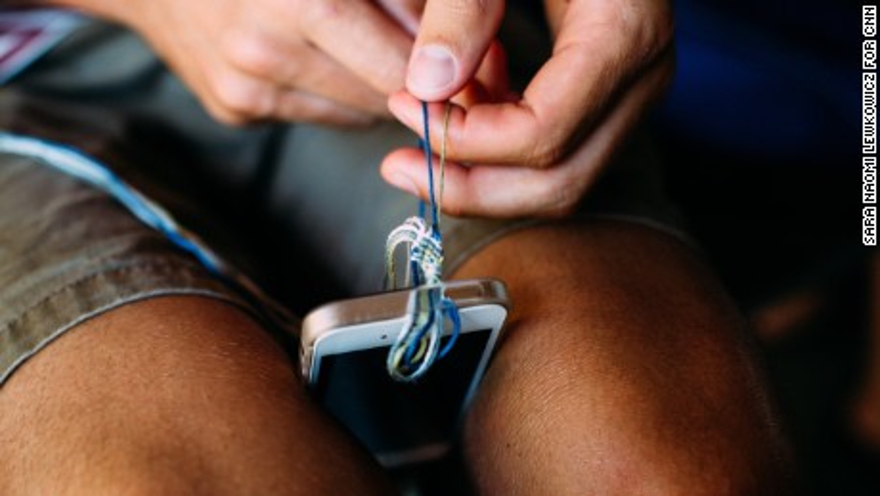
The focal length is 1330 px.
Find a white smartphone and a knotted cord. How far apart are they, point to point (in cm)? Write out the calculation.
White smartphone: pixel (370, 383), depth ≈ 42.3 cm
Knotted cord: pixel (421, 278), depth ≈ 41.4 cm
Gap across the image ≈ 3.7 cm
Depth gap = 42.3 − 41.4 = 0.9 cm
Straight-line distance = √(gap across the image² + depth gap²) = √(3.7² + 0.9²) = 3.8 cm
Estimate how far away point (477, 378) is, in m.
0.419
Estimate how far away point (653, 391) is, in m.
0.394
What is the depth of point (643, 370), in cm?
39.8
